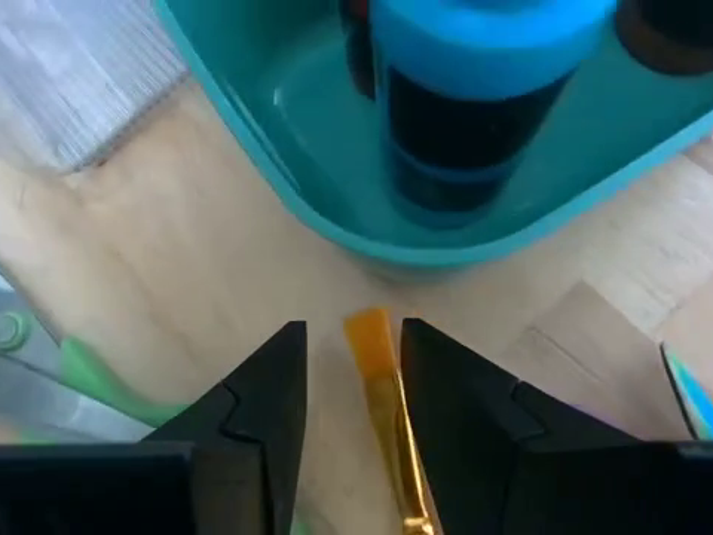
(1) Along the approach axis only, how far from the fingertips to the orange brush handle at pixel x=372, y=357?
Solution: About 1.3 centimeters, forward only.
